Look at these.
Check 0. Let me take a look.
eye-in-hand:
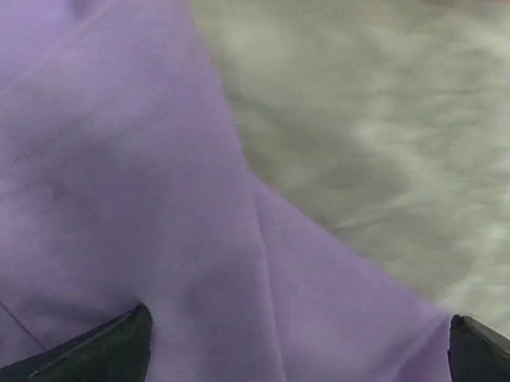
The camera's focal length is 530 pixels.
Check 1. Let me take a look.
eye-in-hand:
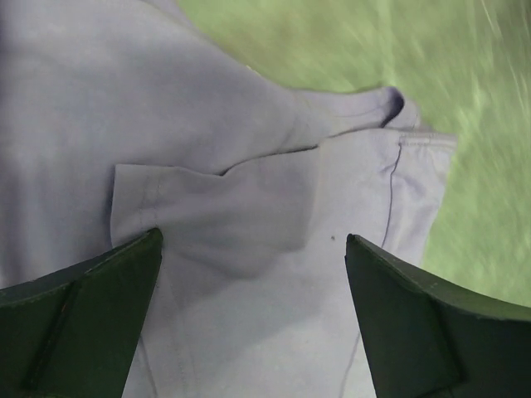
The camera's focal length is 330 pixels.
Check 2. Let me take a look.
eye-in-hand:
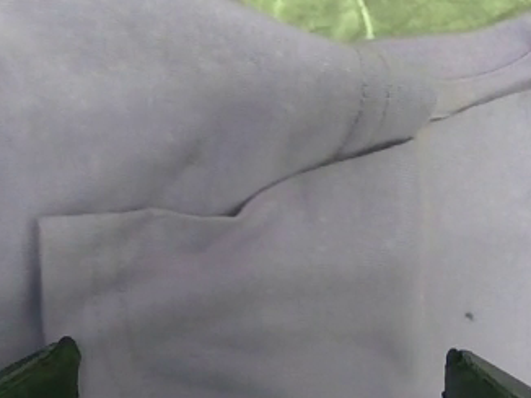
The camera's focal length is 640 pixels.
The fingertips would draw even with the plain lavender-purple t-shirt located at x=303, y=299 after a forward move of 3 cm.
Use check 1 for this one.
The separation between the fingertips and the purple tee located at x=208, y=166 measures 4 cm.
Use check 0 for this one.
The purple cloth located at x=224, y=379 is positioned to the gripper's left.
